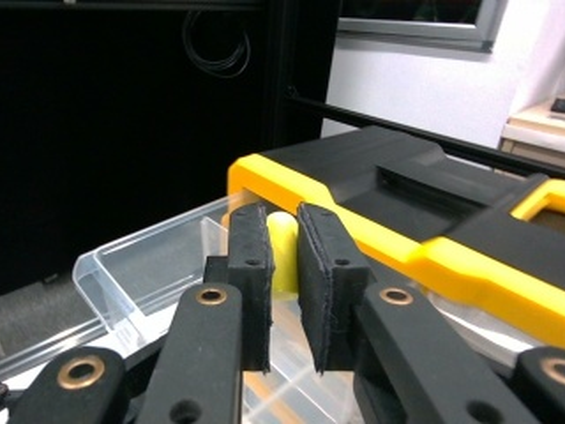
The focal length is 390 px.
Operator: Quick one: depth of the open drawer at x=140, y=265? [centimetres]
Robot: 20.3 cm, roughly.
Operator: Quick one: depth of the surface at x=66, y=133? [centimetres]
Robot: 114.7 cm, roughly.
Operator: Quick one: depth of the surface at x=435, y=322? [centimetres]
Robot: 6.6 cm, roughly.
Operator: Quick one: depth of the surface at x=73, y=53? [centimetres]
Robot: 105.8 cm, roughly.
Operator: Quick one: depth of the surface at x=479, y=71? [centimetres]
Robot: 121.6 cm, roughly.
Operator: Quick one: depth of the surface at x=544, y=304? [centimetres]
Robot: 14.1 cm, roughly.
